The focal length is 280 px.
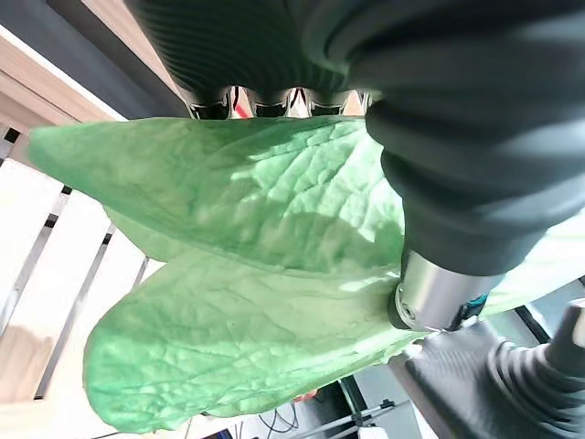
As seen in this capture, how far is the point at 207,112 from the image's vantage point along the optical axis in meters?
0.111

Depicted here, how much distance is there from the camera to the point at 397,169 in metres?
0.071

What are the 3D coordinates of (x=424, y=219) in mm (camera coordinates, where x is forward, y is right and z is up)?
(74, 32, 4)

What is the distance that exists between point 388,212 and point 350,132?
3.7 cm

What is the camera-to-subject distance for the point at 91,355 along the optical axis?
0.105 metres

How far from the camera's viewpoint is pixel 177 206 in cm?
10.6

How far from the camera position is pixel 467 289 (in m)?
0.084

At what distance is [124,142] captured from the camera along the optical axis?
104 mm

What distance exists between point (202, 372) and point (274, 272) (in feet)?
0.152

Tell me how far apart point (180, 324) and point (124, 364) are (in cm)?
2.2

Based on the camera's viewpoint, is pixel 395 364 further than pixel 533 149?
Yes

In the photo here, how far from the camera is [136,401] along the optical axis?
10.4 centimetres

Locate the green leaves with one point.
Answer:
(228, 275)

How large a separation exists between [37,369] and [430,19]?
0.553 metres

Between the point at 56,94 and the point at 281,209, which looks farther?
the point at 56,94

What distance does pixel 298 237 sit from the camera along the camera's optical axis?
0.358 ft

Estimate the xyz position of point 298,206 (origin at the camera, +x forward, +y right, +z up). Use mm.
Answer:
(111, 0, 11)

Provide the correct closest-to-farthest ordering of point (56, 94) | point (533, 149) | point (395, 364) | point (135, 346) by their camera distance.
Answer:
point (533, 149)
point (135, 346)
point (395, 364)
point (56, 94)
